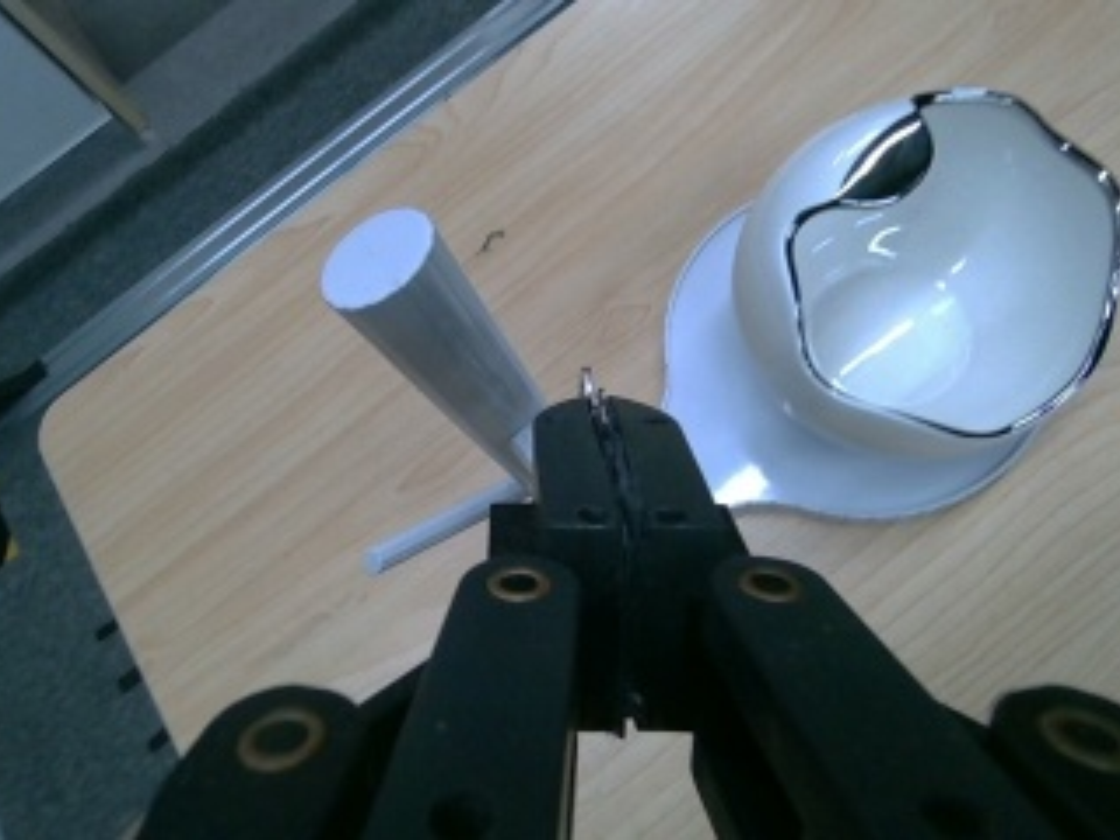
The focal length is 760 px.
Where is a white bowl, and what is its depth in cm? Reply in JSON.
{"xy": [932, 260], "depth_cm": 33.5}
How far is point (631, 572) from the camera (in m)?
0.08
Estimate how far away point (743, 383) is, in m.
0.35
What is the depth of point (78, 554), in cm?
110.9
